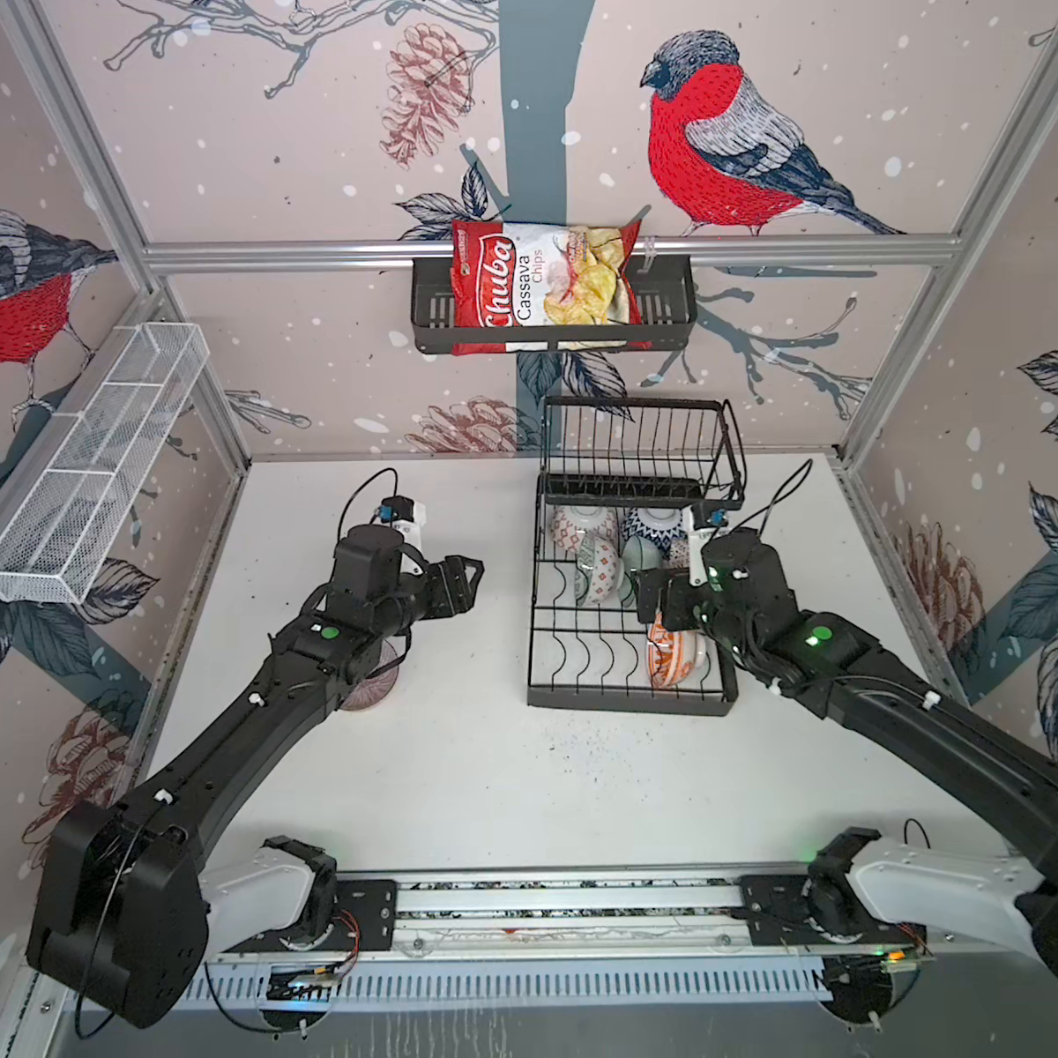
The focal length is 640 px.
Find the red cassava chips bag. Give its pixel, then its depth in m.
(515, 288), 0.883 m
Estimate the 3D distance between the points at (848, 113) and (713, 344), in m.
0.360
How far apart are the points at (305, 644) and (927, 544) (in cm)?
99.0
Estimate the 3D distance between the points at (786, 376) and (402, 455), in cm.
72.7
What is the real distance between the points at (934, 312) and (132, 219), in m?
1.197
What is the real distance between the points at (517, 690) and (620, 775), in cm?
18.0
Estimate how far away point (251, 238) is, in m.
0.932
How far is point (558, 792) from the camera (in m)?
0.842
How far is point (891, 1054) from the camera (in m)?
0.684
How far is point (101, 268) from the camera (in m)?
0.890
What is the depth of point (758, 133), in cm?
85.6
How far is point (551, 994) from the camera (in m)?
0.706
